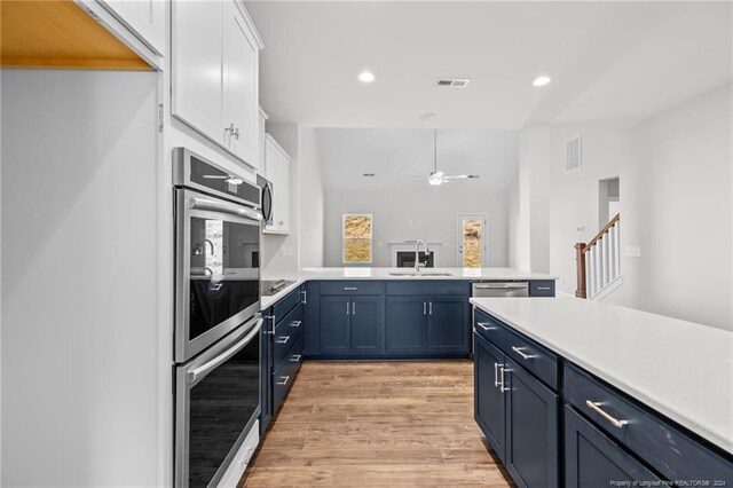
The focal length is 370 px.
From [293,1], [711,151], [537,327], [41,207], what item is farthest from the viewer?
[711,151]

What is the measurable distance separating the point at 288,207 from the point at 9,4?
10.9 ft

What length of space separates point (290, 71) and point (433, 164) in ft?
18.1

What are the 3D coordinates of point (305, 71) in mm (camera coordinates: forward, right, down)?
(3025, -506, -1422)

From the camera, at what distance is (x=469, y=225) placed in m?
8.99

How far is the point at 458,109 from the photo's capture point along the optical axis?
3836 mm

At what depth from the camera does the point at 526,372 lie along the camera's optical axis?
60.1 inches

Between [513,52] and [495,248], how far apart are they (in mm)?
6779

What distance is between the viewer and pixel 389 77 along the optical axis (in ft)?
10.2

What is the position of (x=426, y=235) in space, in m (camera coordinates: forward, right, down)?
(8.94, 1.47, -0.21)

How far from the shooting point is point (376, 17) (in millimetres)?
2324

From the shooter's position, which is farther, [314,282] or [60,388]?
[314,282]

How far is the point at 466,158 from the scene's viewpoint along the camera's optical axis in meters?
8.00

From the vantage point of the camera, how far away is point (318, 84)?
325 cm

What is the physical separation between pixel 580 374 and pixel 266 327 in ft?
5.35

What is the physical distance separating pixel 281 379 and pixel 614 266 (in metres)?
5.05

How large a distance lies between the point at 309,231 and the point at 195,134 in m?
5.27

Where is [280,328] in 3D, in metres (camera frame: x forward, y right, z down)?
(2.54, -0.60, 0.58)

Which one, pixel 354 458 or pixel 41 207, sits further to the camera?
pixel 354 458

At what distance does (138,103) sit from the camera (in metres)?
1.05

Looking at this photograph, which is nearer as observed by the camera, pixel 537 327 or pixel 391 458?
pixel 537 327

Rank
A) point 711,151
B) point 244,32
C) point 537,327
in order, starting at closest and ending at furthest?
point 537,327
point 244,32
point 711,151

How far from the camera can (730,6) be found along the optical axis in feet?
7.47
